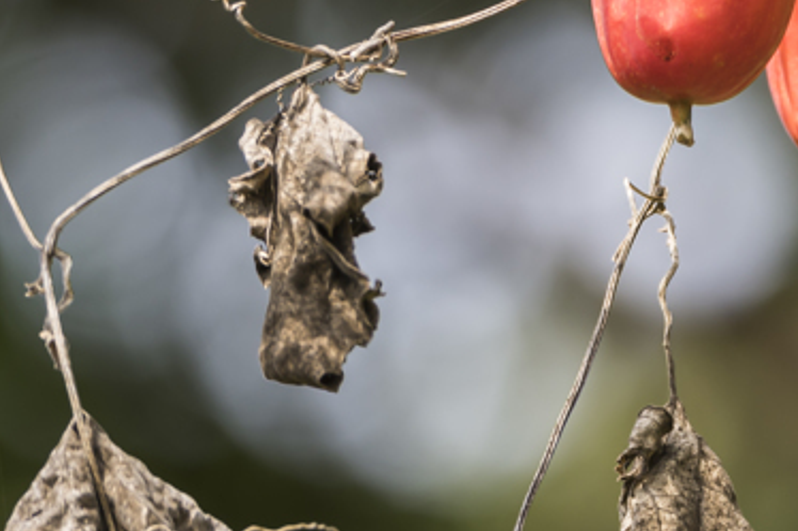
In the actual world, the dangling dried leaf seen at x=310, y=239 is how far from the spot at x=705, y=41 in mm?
Roughly 73 millimeters.

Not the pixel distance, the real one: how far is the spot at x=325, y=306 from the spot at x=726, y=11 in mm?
My estimate is 82 millimeters.

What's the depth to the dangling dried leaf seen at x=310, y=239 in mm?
Around 360 millimeters.

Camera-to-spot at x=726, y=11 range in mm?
Roughly 371 millimeters from the viewpoint.

